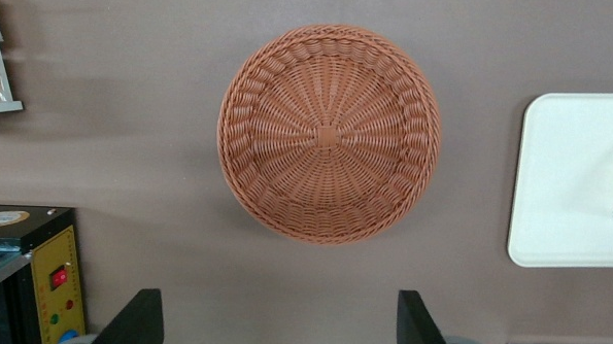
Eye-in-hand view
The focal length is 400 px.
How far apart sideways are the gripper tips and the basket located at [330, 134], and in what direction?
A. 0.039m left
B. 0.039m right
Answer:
B
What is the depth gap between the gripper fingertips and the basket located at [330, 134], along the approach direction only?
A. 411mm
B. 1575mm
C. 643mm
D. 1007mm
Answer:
A
